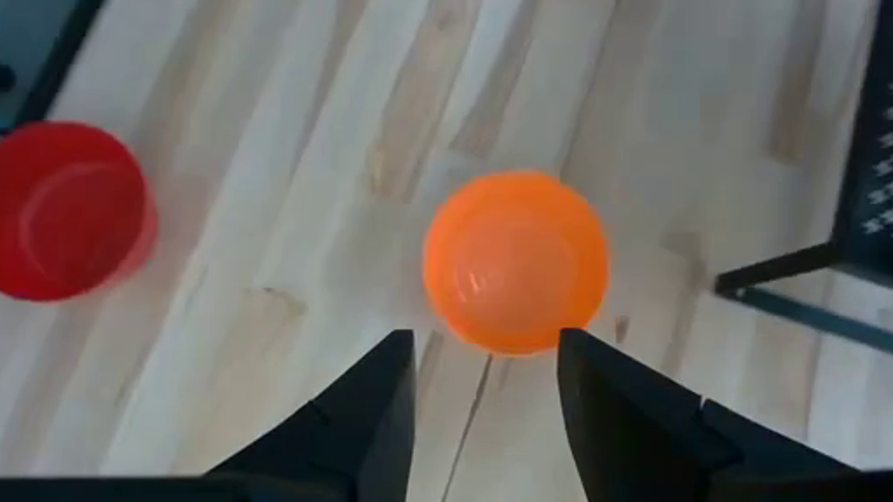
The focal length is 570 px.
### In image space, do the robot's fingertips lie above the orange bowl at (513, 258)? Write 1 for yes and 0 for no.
0

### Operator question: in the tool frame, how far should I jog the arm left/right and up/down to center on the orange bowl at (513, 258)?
38 millimeters to the right; 85 millimeters down

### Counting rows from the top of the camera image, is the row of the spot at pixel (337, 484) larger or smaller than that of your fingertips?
larger

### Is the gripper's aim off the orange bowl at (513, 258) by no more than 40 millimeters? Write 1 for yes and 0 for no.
0

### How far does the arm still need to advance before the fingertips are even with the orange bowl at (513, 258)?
287 millimeters

